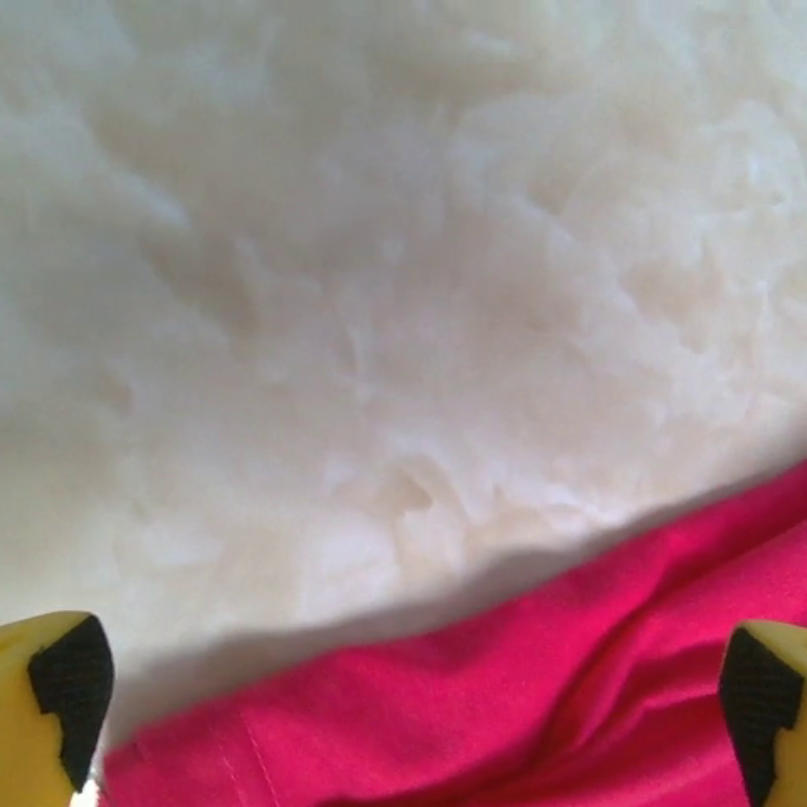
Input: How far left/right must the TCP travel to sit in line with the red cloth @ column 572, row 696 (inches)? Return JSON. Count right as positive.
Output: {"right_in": 1.6}
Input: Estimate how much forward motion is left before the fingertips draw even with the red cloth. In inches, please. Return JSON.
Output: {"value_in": 1.9}
